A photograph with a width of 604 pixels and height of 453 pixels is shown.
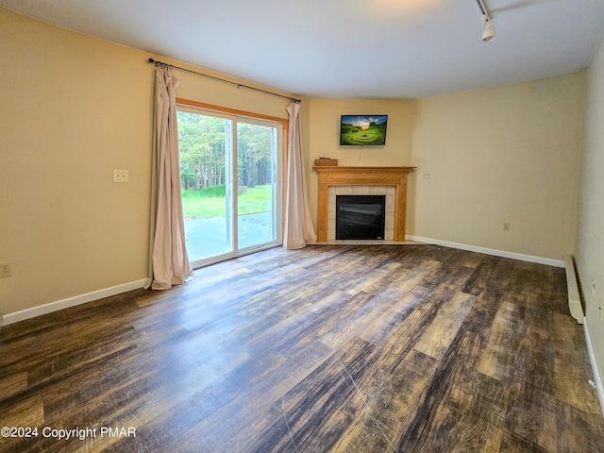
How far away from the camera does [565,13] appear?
2273mm

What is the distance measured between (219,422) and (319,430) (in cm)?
51

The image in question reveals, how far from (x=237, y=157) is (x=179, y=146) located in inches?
32.5

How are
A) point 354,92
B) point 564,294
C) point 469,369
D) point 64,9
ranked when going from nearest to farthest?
point 469,369 < point 64,9 < point 564,294 < point 354,92

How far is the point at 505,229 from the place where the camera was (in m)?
4.27

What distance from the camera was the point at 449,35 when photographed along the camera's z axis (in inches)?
104

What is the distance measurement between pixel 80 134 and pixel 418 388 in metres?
3.44

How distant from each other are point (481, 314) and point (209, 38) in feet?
11.8

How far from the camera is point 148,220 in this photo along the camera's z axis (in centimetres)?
320

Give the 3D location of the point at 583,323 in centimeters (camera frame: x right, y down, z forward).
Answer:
(231, 79, 231)

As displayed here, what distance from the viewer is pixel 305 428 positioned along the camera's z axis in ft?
4.55

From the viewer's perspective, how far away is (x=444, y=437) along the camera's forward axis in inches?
52.5

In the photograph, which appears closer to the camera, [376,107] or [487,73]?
[487,73]

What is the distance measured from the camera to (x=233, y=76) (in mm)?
3822

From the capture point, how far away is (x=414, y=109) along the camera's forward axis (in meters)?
5.03

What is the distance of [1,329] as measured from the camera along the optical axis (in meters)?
2.28

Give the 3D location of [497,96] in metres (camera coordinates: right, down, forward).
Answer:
(2.89, -1.91, 4.16)

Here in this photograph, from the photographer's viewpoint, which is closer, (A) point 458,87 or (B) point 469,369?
(B) point 469,369

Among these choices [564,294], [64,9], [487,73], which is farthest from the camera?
[487,73]

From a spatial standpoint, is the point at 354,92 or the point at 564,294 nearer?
the point at 564,294

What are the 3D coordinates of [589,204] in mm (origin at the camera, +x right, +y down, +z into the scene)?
(2646, -204, 2596)

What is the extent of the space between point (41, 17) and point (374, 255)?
445 centimetres

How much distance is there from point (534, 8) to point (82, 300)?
185 inches
